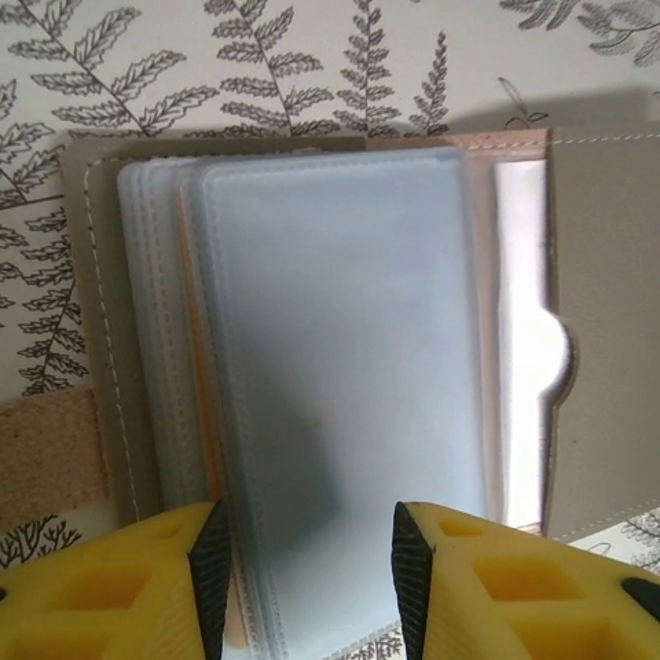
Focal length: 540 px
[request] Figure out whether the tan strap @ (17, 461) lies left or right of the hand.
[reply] Pretty sure it's left.
